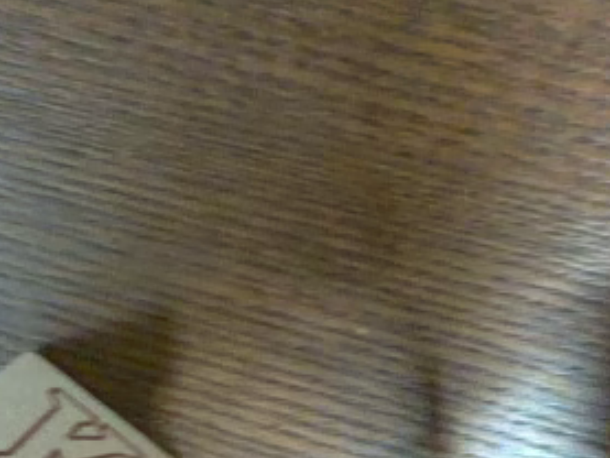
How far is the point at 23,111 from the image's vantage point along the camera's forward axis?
104 mm

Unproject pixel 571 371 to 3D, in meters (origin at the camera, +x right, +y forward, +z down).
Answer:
(0.038, 0.100, 0.020)

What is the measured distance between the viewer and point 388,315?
0.335ft

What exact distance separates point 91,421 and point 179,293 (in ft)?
0.08

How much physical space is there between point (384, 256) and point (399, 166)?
1.3 centimetres

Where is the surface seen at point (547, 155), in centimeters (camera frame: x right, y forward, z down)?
(3.2, 9.4, -1.0)

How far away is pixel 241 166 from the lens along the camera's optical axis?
0.10 meters

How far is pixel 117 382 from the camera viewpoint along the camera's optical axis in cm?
11.1

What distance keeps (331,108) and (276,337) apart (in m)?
0.03

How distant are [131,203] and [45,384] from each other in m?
0.03

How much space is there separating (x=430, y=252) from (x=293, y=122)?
0.03m

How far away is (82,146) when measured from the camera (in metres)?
0.10

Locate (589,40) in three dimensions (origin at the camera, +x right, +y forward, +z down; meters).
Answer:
(0.036, 0.091, -0.024)

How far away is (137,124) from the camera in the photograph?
0.334 ft

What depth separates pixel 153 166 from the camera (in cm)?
10.3

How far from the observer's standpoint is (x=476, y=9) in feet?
0.30

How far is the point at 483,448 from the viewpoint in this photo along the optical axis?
0.10m

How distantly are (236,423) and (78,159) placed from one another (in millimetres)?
46
